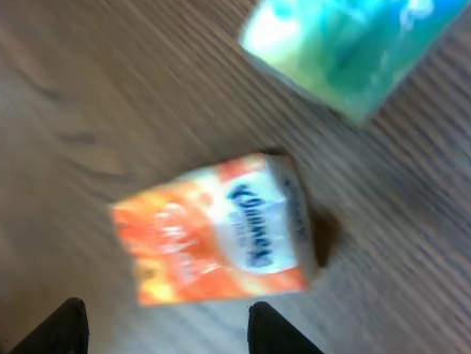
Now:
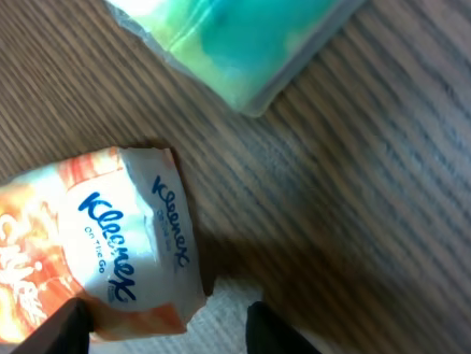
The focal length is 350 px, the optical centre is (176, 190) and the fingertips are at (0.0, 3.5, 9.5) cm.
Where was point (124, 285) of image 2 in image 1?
[260, 254]
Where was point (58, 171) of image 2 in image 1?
[214, 170]
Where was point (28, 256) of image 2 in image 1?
[186, 233]
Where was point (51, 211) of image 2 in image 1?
[206, 200]
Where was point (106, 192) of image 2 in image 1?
[252, 184]
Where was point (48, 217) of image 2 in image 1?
[204, 204]
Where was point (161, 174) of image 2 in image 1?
[287, 173]
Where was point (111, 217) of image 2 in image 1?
[253, 204]
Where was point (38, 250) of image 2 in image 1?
[194, 228]
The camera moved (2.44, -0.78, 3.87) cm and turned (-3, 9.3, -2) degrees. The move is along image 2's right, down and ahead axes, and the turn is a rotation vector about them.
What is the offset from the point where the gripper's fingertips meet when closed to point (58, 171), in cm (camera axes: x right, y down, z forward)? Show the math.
Match in image 1: (214, 170)
Lens distortion: small
Corrected for the turn = (214, 170) rotated by (3, -9.3, 2) degrees = (158, 152)
Shift in x = 158 - 58 = 100 px
Pixels from centre = 158 - 176 = -18 px
Depth = (focal length * move right - pixels from centre * move ahead) / shift = (350 * 2.44 - (-18) * 3.87) / 100 = (854 - (-69.66)) / 100 = 923.66 / 100 = 9.2 cm
Right of the camera = (x - centre x) * depth / focal length = (58 - 176) * 9.2 / 350 = -3.1 cm
Down from the camera = (y - centre y) * depth / focal length = (171 - 190) * 9.2 / 350 = -0.5 cm
From the fingertips = (right, down, depth) - fingertips = (-3.1, -0.5, 9.2) - (0.0, 3.5, 9.5) = (-3.1, -4.0, -0.3) cm
Would the fingertips close on that exact spot? no
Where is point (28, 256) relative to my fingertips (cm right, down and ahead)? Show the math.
Match in image 1: (186, 233)
Lens distortion: small
Corrected for the turn = (186, 233) rotated by (3, -9.3, 2) degrees = (128, 214)
Shift in x = 128 - 28 = 100 px
Pixels from centre = 128 - 176 = -48 px
Depth = (focal length * move right - pixels from centre * move ahead) / shift = (350 * 2.44 - (-48) * 3.87) / 100 = (854 - (-185.76)) / 100 = 1039.76 / 100 = 10.4 cm
Right of the camera = (x - centre x) * depth / focal length = (28 - 176) * 10.4 / 350 = -4.4 cm
Down from the camera = (y - centre y) * depth / focal length = (256 - 190) * 10.4 / 350 = 2.0 cm
From the fingertips = (right, down, depth) - fingertips = (-4.4, 2.0, 10.4) - (0.0, 3.5, 9.5) = (-4.4, -1.5, 0.9) cm
Would the fingertips close on that exact spot? maybe
